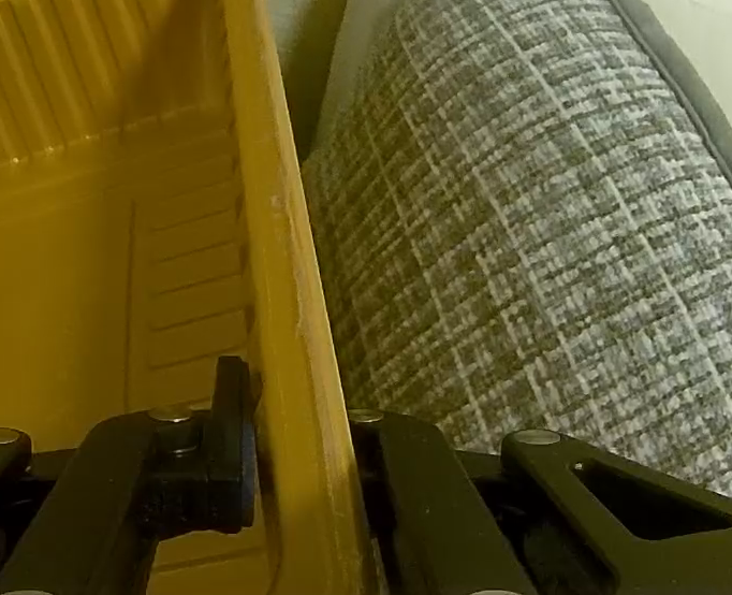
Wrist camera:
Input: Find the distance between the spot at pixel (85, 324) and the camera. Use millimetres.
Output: Estimated at 211 mm.
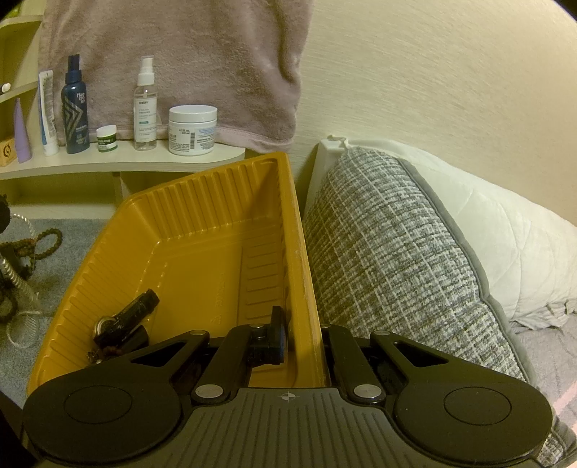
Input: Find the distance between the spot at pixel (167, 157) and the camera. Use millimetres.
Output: Estimated at 290 mm.
